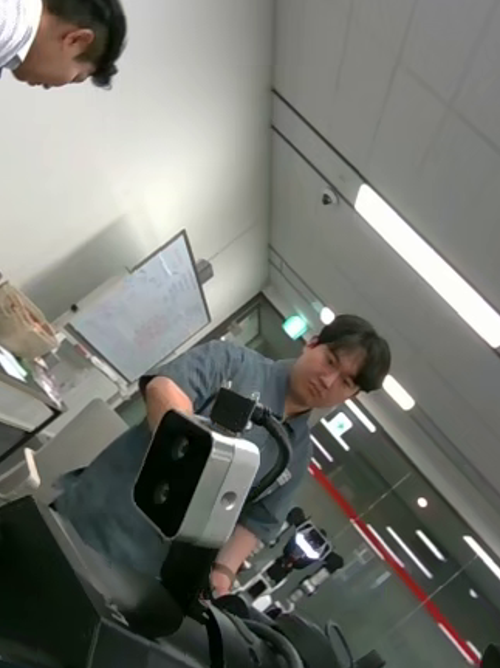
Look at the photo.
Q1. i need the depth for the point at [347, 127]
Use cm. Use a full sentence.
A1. The point at [347, 127] appears at a camera distance of 369.3 centimetres.

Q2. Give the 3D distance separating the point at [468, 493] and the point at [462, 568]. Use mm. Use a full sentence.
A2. Between the point at [468, 493] and the point at [462, 568], the distance is 688 millimetres.

